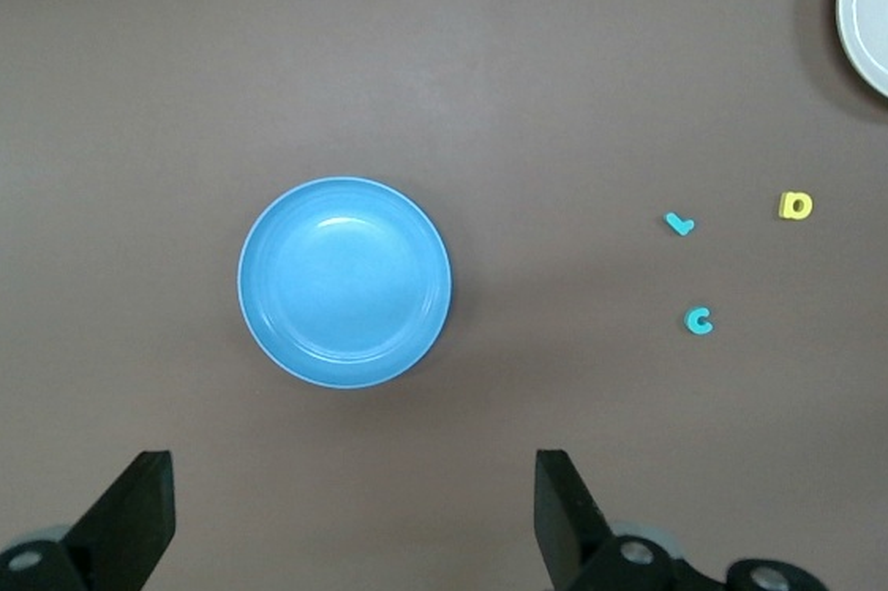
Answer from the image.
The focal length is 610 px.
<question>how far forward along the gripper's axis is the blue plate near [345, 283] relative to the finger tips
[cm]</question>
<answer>41.7</answer>
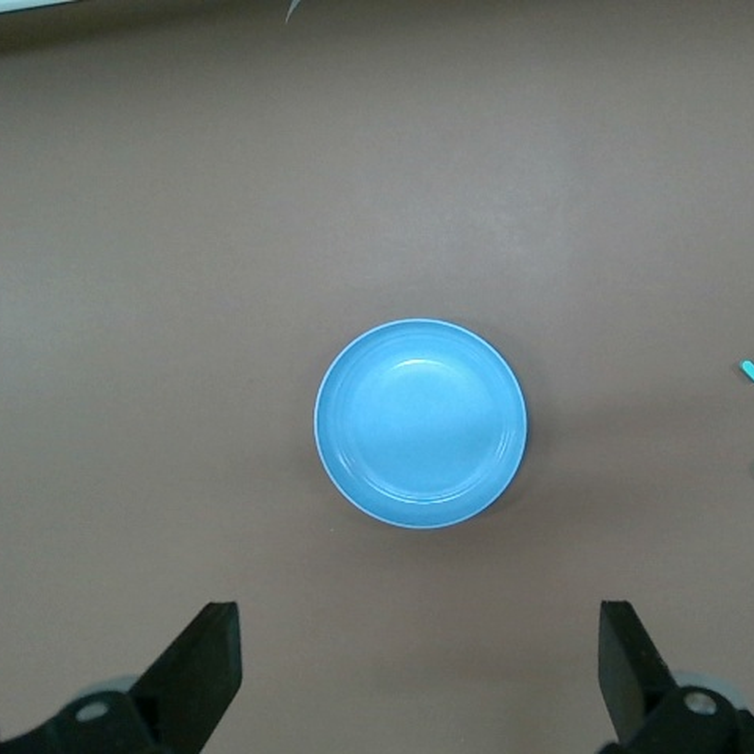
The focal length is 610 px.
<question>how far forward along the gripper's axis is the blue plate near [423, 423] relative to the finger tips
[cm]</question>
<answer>41.8</answer>
